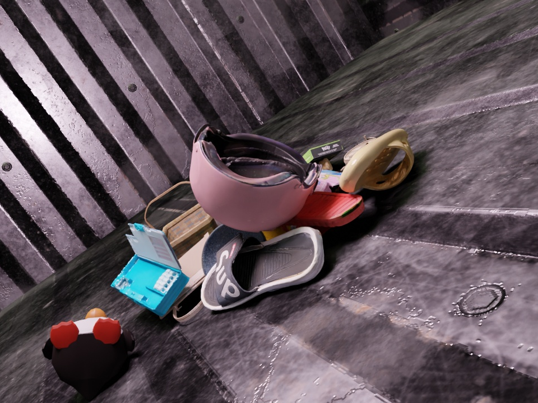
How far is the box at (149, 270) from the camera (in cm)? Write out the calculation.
Edge pixels: (128, 224), (162, 317)
Actual size across the view ≈ 20.5 cm
Size in the image = √((162 − 128)² + (317 − 224)²) = 99 px
Focal length ≈ 510 px
Depth = focal length × actual size ÷ size in the image = 510 × 20.5 ÷ 99 = 105.6 cm
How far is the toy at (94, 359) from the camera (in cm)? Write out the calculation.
Edge pixels: (53, 325), (114, 378)
Actual size across the view ≈ 15.4 cm
Size in the image = √((114 − 53)² + (378 − 325)²) = 81 px
Depth = focal length × actual size ÷ size in the image = 510 × 15.4 ÷ 81 = 97.0 cm
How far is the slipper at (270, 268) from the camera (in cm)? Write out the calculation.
Edge pixels: (202, 284), (322, 242)
Actual size across the view ≈ 21.3 cm
Size in the image = √((322 − 202)² + (284 − 242)²) = 127 px
Depth = focal length × actual size ÷ size in the image = 510 × 21.3 ÷ 127 = 85.5 cm
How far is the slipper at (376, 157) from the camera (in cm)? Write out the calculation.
Edge pixels: (338, 182), (413, 154)
Actual size across the view ≈ 14.3 cm
Size in the image = √((413 − 338)² + (182 − 154)²) = 80 px
Depth = focal length × actual size ÷ size in the image = 510 × 14.3 ÷ 80 = 91.2 cm
